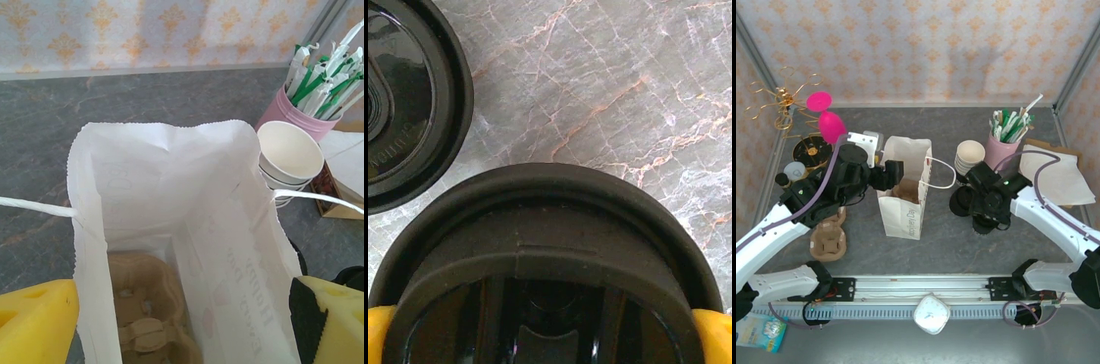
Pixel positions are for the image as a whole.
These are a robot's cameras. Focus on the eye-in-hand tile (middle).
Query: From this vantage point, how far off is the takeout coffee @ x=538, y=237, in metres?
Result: 0.072 m.
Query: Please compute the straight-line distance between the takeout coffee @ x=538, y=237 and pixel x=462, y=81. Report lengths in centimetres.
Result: 9.0 cm.
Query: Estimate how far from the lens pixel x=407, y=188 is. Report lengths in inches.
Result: 5.5 in.
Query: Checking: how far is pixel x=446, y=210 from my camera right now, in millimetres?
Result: 86 mm.
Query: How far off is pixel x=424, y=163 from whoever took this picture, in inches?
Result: 5.4 in.
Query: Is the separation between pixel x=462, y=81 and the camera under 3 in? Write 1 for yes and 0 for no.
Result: 0
